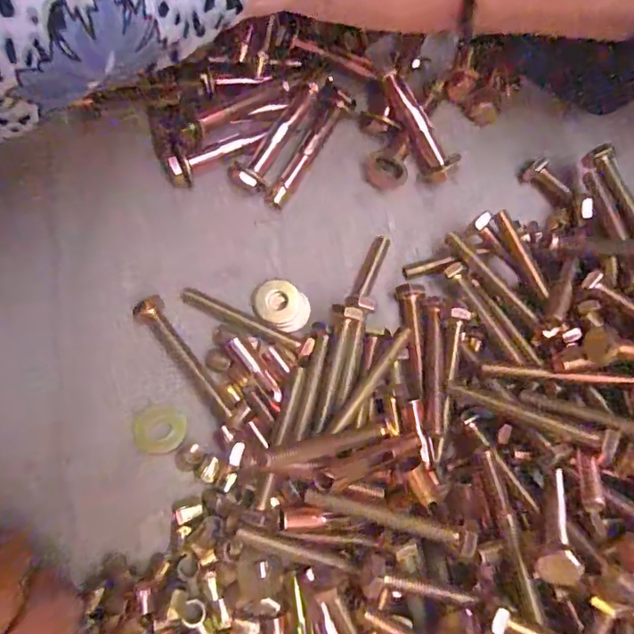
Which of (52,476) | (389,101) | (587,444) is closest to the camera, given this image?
(587,444)

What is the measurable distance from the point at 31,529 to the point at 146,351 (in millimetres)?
83

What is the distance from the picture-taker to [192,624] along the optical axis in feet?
0.693

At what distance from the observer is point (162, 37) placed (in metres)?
0.151

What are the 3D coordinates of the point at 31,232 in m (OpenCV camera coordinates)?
(-0.121, -0.036, 0.231)

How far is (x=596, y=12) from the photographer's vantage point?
18.9 centimetres

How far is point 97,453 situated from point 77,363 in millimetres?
39

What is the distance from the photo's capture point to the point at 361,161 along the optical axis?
265 millimetres

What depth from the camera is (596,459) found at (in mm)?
201

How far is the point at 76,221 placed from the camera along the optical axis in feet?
0.785

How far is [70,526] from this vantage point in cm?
22.3

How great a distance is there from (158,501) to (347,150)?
18.1 centimetres

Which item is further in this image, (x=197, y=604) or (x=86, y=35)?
(x=197, y=604)

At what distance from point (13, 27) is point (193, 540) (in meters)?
0.181

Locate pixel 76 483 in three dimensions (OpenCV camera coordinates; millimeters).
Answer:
(-100, 69, 227)

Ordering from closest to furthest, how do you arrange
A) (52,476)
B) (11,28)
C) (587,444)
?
(11,28) → (587,444) → (52,476)

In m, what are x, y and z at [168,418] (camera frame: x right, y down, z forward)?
(-0.064, 0.044, 0.236)

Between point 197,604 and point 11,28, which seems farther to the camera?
point 197,604

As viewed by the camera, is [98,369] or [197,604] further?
[98,369]

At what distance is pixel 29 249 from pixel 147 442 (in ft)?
0.314

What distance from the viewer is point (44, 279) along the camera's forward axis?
23.4cm

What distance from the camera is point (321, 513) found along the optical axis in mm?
209

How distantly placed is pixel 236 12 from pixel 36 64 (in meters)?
0.062
